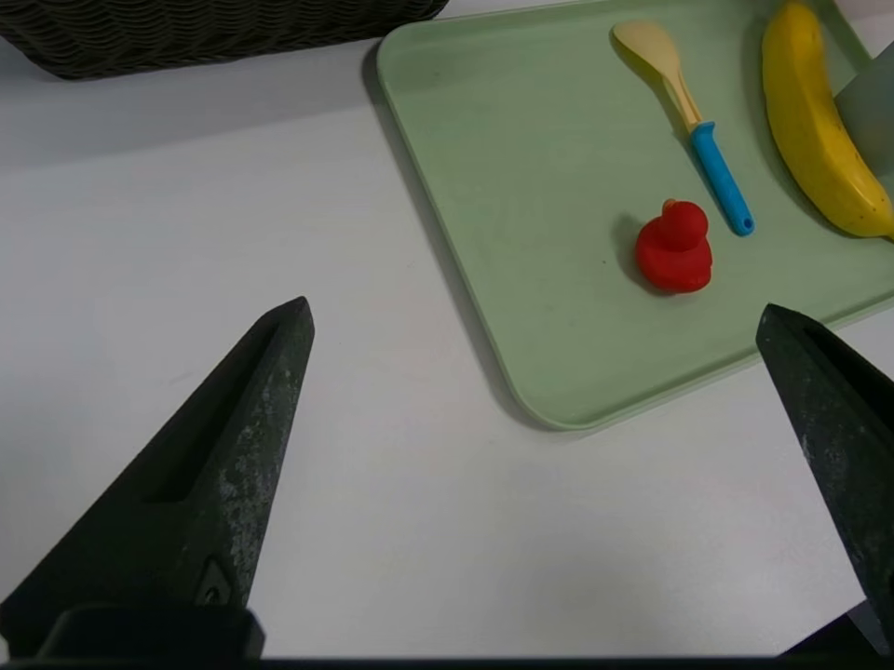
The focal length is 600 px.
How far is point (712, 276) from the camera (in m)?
0.371
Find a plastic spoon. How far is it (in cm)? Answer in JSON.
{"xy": [643, 35], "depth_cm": 41.7}
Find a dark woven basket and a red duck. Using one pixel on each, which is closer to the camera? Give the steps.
Dark woven basket: at (88, 38), depth ≈ 29.0 cm
Red duck: at (671, 240), depth ≈ 33.7 cm
Comparison: 29.0 < 33.7
Closer to the camera: dark woven basket
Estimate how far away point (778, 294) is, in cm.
37.8
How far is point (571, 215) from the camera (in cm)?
36.2
